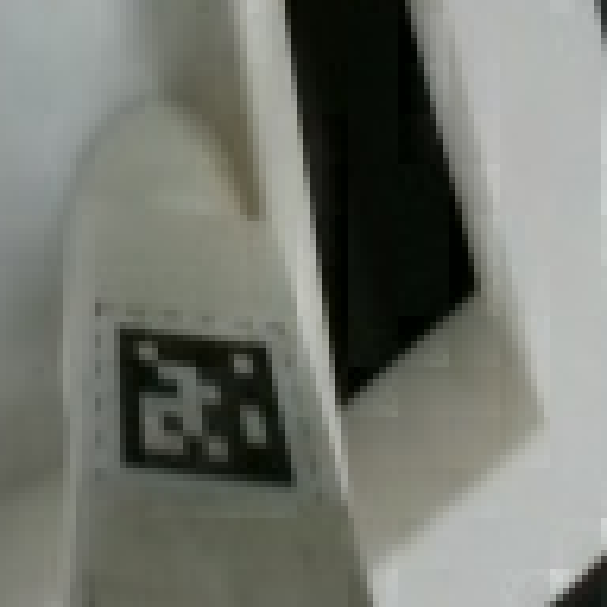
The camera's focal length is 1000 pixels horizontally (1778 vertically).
**What distance separates the spot at <369, 527> from the camera?
[a] 33 centimeters
[b] 18 centimeters**
[b]

**How far is the spot at <53, 224> away from the spot at <521, 382>?
[a] 4 centimeters
[b] 2 centimeters
[c] 16 centimeters
[d] 8 centimeters**
[d]

**Quick check: how far is the spot at <584, 515> from the spot at <34, 256>?
[a] 6 centimeters
[b] 10 centimeters**
[b]

**How far from the camera would you say the spot at <458, 319> is?
[a] 39 centimeters
[b] 20 centimeters**
[b]

**please estimate depth for the spot at <53, 224>
[a] 8 centimeters
[b] 17 centimeters**
[b]

**does the camera sit more than 8 centimeters from the spot at <521, 382>
[a] No
[b] Yes**
[b]

**The spot at <34, 256> is how far from the camera?
[a] 17 centimeters
[b] 8 centimeters**
[a]

**Guess how far the spot at <584, 515> is from the lens.
[a] 18 centimeters
[b] 47 centimeters
[c] 29 centimeters
[d] 75 centimeters**
[a]

